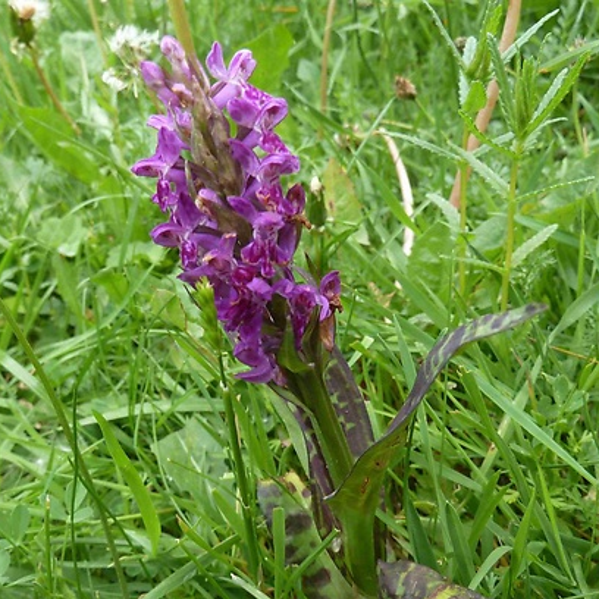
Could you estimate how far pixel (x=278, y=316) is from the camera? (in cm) About 31 cm from the camera.
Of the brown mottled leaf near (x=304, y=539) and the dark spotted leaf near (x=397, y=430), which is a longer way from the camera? The brown mottled leaf is farther.
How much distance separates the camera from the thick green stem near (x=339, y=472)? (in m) The thick green stem near (x=339, y=472) sits about 0.33 m away.
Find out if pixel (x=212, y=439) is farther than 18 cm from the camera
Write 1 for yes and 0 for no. 1
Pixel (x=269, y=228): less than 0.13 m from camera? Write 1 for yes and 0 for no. 0
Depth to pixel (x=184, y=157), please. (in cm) It's roughly 31 cm from the lens.
